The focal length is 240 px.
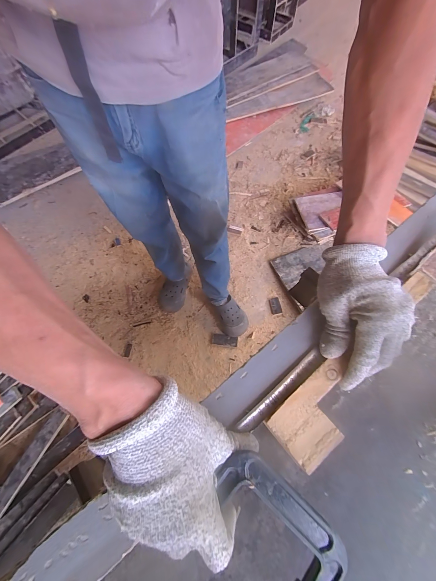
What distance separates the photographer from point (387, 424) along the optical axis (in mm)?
297

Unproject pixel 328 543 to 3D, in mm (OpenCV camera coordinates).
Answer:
(95, 218, 203)

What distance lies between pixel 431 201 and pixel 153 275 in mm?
1119

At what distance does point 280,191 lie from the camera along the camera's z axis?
1536mm

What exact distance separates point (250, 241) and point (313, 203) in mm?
404

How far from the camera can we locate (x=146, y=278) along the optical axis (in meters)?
1.263

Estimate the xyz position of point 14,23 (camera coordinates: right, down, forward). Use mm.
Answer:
(-270, -354, 313)

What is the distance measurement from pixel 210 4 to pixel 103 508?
63.1 cm

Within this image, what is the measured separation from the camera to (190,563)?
250 millimetres

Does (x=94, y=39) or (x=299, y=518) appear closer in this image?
(x=299, y=518)

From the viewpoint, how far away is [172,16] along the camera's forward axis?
1.016ft

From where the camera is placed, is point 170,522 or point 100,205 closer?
point 170,522

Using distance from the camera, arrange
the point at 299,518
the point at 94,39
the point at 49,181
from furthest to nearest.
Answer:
the point at 49,181, the point at 94,39, the point at 299,518

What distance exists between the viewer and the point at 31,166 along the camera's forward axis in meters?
1.662

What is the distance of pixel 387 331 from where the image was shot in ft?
0.795

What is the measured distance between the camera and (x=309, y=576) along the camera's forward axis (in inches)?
7.72

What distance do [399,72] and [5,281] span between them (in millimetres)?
377

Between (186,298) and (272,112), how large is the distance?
171.0cm

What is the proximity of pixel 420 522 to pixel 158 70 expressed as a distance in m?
0.676

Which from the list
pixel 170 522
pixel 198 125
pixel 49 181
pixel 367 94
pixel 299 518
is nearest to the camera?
pixel 170 522

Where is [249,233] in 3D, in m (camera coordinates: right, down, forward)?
(0.185, -0.336, 1.387)

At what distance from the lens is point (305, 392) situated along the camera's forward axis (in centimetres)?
26.0

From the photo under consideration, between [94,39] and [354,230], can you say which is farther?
[94,39]
